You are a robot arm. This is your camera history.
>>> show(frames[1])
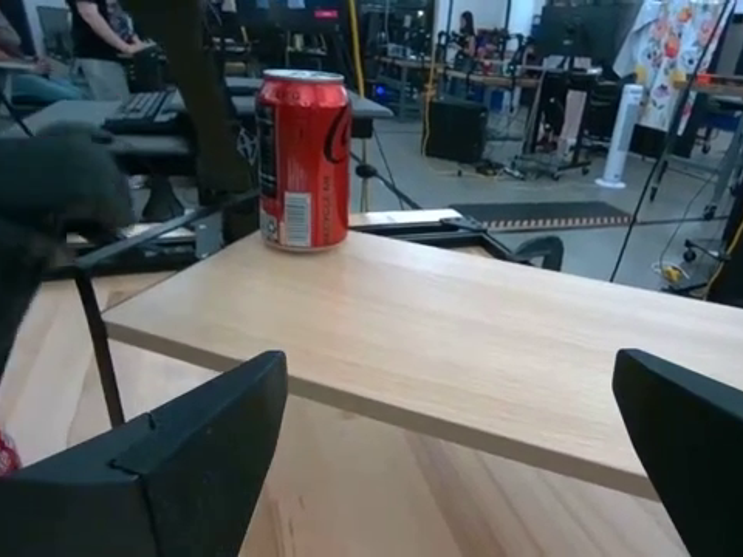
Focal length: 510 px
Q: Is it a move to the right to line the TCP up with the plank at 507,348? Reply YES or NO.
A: YES
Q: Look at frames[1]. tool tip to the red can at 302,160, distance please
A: 0.266m
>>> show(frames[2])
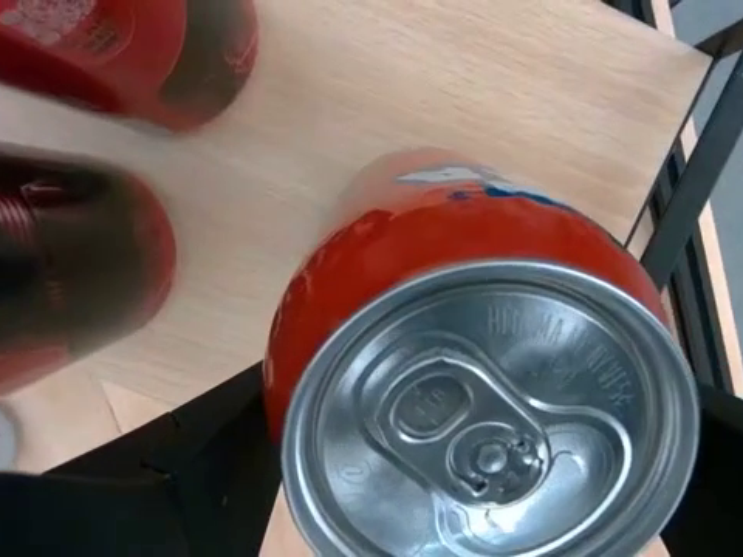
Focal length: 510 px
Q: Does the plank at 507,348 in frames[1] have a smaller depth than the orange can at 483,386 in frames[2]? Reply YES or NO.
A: NO
